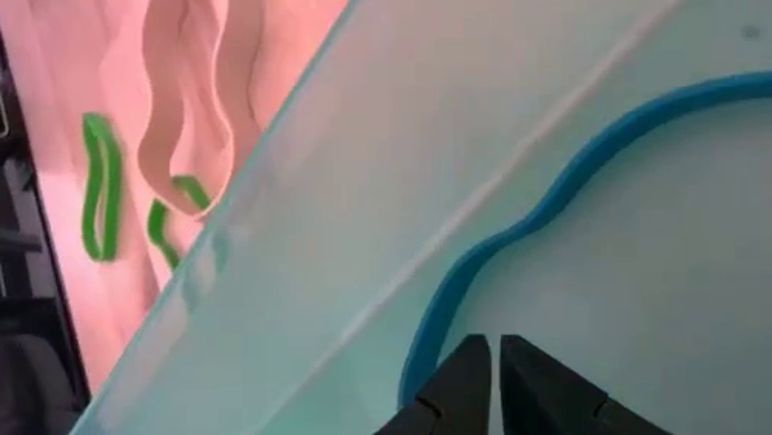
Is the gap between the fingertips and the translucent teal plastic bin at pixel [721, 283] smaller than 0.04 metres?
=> nope
